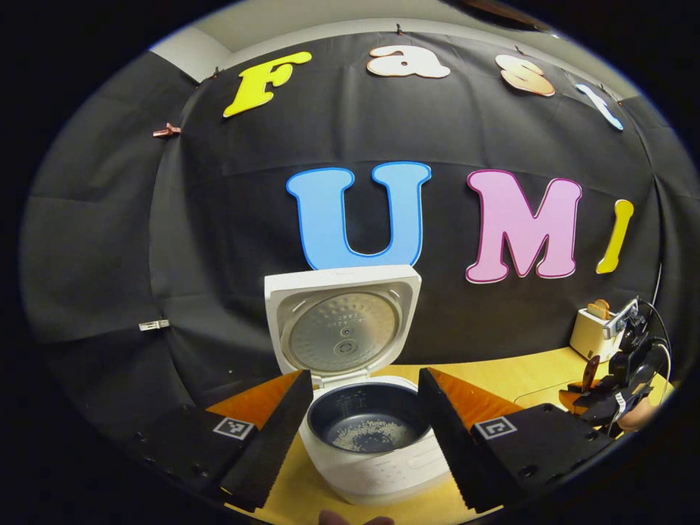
From the camera, how far is the point at (342, 433)? Answer: That's 0.336 metres.
From the camera, how far is the dark pot at pixel (370, 430)? Answer: That's 0.341 metres.
From the camera, how far is the point at (445, 370)? Answer: That's 0.613 metres.
From the camera, how far is the point at (496, 127)? Answer: That's 0.395 metres.
From the camera, how far is the point at (267, 310)? Answer: That's 0.282 metres.
